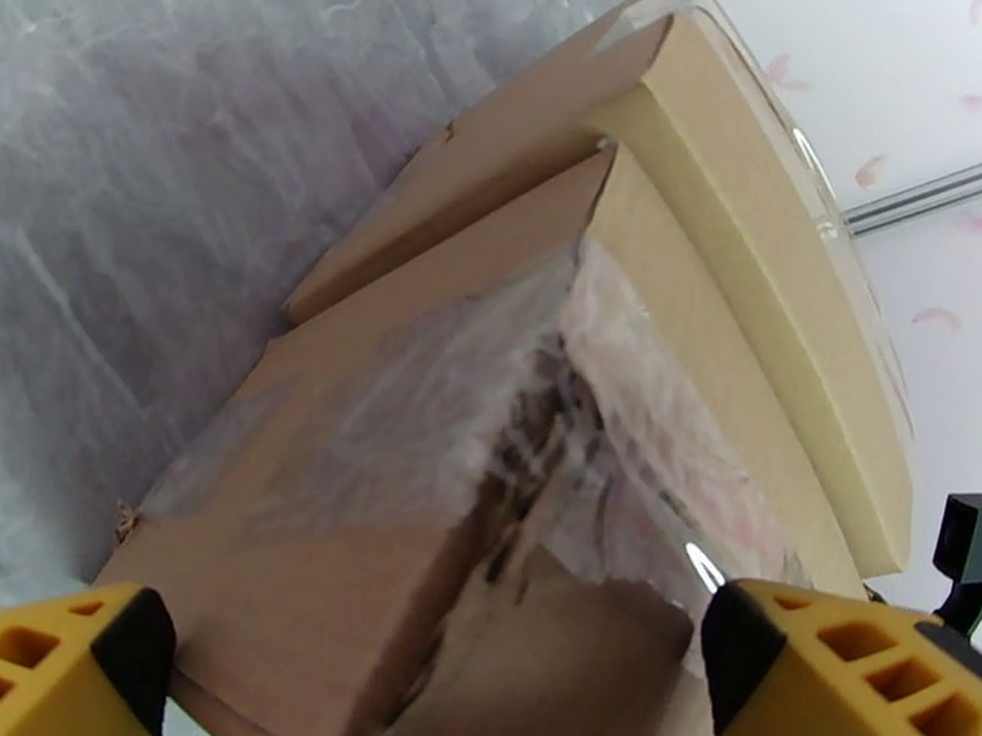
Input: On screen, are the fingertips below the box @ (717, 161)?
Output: Yes.
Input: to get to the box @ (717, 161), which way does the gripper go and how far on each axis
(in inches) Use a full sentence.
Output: Seen from the gripper's frame, the fingertips reach the box @ (717, 161) by moving 2.5 in to the right, 2.1 in up and 3.1 in forward.
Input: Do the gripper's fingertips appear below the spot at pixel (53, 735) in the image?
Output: No.
